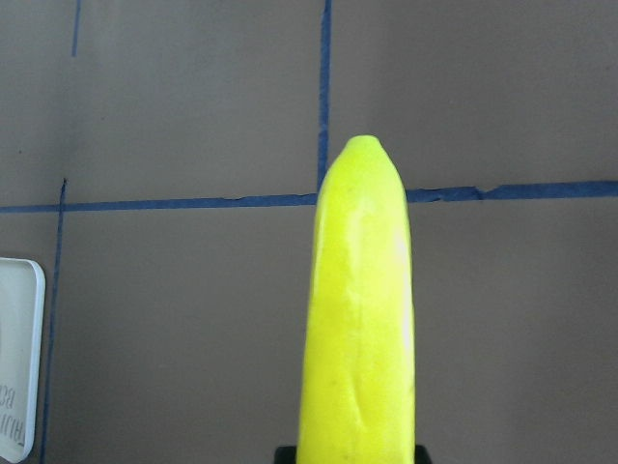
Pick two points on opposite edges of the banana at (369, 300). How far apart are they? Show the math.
Physical size ≈ 2.9 cm
Endpoints: (309, 299), (411, 301)
Apparent size = sqrt((411 - 309)^2 + (301 - 299)^2) = 102 px
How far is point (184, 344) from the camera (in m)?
0.447
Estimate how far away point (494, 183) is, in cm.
30.4
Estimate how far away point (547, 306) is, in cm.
28.2
